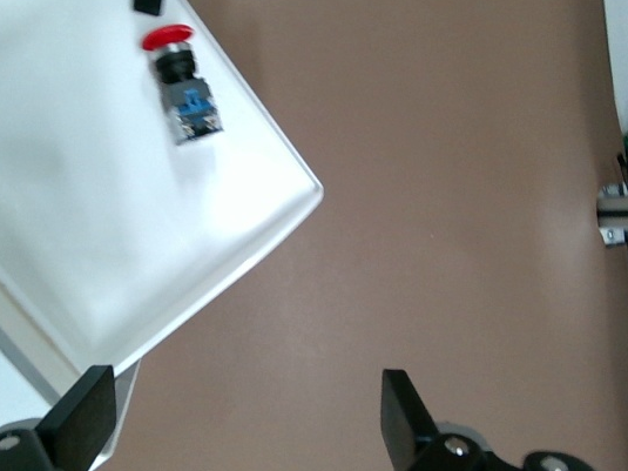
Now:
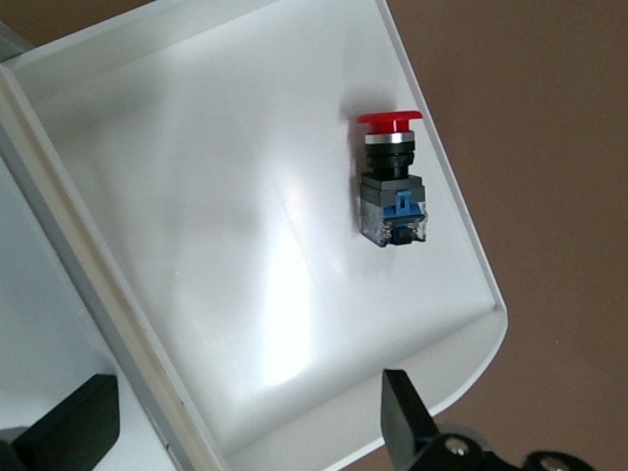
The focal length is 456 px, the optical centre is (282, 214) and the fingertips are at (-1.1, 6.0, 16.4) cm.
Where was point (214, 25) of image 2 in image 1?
out of view
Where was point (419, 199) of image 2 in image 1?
[206, 94]
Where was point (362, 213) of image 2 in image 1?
[174, 124]
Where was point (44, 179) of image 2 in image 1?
out of view
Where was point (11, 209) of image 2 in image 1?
out of view
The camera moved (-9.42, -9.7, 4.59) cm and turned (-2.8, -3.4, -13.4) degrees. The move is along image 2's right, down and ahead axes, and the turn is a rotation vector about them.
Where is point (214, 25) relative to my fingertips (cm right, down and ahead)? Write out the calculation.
In image 1: out of view, so can't triangulate
Depth by eye: about 27.1 cm
Right of the camera = (x - centre x) * depth / focal length = (214 - 282) * 27.1 / 456 = -4.0 cm
Down from the camera = (y - centre y) * depth / focal length = (25 - 214) * 27.1 / 456 = -11.2 cm
Offset = (right, down, depth) - fingertips = (-4.0, -11.2, 27.1) - (-1.1, 6.0, 16.4) = (-2.9, -17.2, 10.7) cm
Would the fingertips close on that exact spot? no
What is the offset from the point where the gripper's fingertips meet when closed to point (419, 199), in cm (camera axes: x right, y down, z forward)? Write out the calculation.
In image 1: (206, 94)
Lens distortion: small
With the camera's turn undone = (206, 94) rotated by (2.8, 3.4, 13.4) degrees = (265, 59)
Shift in x = 265 - 419 = -154 px
Pixels from centre = 265 - 282 = -17 px
Depth = (focal length * move right - pixels from centre * move ahead) / shift = (456 * (-9.42) - (-17) * 4.59) / (-154) = (-4295.52 - (-78.03)) / (-154) = -4217.49 / (-154) = 27.4 cm
Right of the camera = (x - centre x) * depth / focal length = (419 - 282) * 27.4 / 456 = 8.2 cm
Down from the camera = (y - centre y) * depth / focal length = (199 - 214) * 27.4 / 456 = -0.9 cm
Offset = (right, down, depth) - fingertips = (8.2, -0.9, 27.4) - (-1.1, 6.0, 16.4) = (9.3, -6.9, 11.0) cm
Would the fingertips close on that exact spot? no
